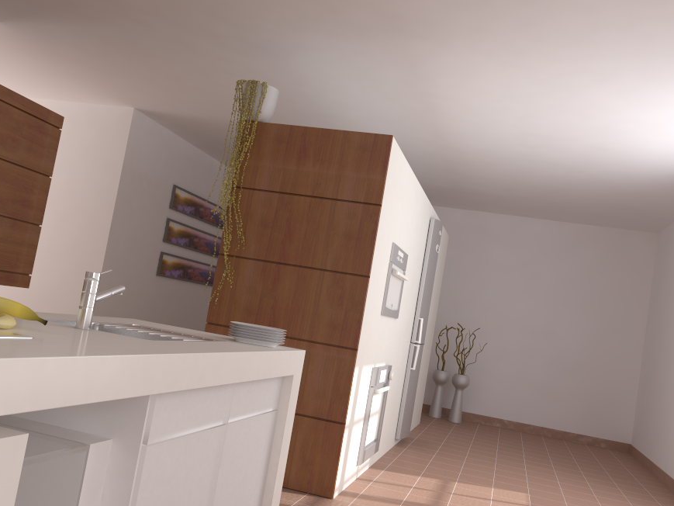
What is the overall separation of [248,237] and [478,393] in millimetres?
4978

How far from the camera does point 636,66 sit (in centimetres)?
357

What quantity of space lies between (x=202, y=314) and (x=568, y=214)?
172 inches

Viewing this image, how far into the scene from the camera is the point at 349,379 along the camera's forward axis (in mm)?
3702

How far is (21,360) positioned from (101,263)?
5131mm

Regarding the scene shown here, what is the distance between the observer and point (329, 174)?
3.88 meters

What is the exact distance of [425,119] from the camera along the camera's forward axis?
5098mm

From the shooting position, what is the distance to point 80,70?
17.6ft

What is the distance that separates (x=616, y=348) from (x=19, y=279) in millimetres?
6244

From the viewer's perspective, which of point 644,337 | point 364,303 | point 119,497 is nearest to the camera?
point 119,497

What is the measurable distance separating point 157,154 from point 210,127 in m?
0.65

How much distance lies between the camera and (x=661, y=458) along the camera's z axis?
20.1ft

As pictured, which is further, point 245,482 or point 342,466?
point 342,466

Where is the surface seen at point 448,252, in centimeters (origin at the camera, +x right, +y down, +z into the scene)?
(136, 0, 837)

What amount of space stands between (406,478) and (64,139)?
432 cm

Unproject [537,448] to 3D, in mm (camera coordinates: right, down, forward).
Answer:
(1984, 1934, 6742)

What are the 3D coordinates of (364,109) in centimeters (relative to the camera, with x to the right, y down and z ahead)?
(20, -106, 511)

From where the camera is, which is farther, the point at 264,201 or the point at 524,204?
the point at 524,204

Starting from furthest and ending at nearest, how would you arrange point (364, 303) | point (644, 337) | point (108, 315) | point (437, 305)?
point (644, 337) → point (437, 305) → point (108, 315) → point (364, 303)

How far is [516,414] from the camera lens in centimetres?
794

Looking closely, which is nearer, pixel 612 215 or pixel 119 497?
pixel 119 497

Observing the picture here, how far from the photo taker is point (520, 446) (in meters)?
6.70

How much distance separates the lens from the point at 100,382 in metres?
1.46
